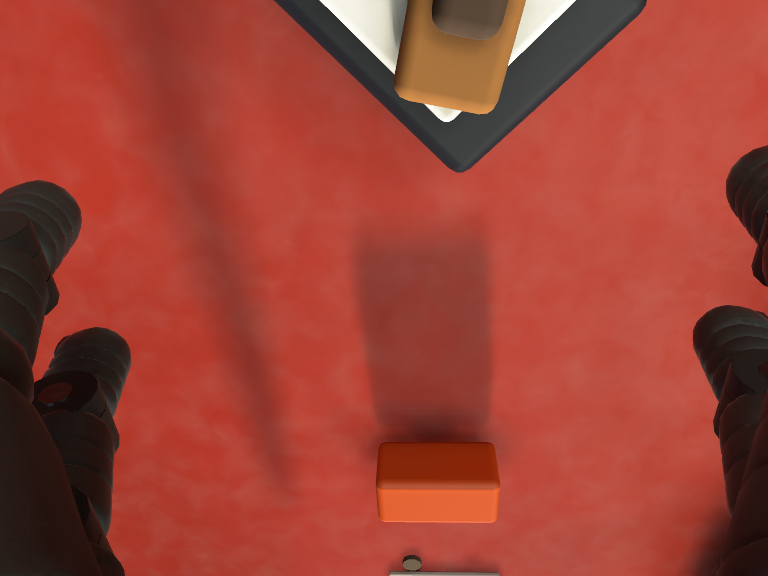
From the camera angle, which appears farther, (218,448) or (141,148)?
(218,448)

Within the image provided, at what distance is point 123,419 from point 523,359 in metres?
0.428

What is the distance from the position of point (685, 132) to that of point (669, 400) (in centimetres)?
27.9

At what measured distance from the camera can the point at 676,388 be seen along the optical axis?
607mm

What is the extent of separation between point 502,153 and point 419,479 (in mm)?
314

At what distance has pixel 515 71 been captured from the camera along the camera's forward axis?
33.7cm

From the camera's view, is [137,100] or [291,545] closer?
[137,100]

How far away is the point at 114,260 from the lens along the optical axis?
0.556 meters

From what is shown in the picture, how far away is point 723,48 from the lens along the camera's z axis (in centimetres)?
43.8

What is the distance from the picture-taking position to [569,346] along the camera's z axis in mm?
585

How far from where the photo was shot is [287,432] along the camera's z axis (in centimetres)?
66.4

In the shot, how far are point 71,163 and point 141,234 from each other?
0.079 meters

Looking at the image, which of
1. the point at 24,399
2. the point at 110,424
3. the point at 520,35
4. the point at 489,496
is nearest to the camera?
the point at 24,399

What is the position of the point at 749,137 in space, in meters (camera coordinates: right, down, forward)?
(0.280, -0.115, 0.471)

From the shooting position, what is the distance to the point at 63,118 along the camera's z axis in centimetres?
48.7

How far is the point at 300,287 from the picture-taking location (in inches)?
22.16

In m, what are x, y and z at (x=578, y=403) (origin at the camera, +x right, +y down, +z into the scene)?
(0.197, 0.117, 0.624)

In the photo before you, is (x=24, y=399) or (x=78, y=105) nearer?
(x=24, y=399)

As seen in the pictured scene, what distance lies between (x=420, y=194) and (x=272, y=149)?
125 mm

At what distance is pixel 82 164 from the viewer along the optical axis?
50.7 cm

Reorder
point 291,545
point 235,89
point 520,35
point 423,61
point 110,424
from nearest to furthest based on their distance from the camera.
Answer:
1. point 110,424
2. point 423,61
3. point 520,35
4. point 235,89
5. point 291,545

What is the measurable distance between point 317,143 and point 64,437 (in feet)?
1.317

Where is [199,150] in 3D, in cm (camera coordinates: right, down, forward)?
(-14.9, -11.1, 49.6)
